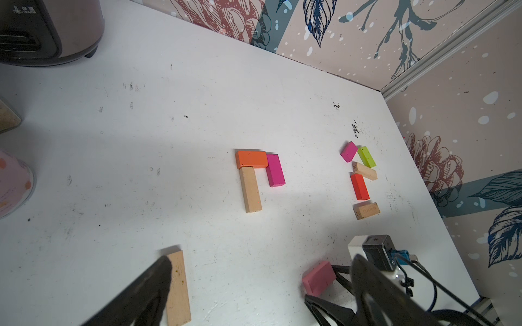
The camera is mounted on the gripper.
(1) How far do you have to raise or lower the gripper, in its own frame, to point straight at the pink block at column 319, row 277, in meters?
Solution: Shift 0.221 meters down.
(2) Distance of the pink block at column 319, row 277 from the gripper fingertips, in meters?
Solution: About 0.276 meters from the pink block at column 319, row 277.
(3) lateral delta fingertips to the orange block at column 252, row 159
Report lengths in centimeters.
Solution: It's 1.3 centimeters left.
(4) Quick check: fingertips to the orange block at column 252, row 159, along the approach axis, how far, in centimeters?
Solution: Estimated 24.7 centimeters.
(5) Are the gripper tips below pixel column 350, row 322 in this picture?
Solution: No.
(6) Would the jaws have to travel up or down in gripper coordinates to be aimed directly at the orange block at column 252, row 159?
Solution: It's down in the gripper's frame.
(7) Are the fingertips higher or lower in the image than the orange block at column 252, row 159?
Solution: The fingertips are lower in the image.
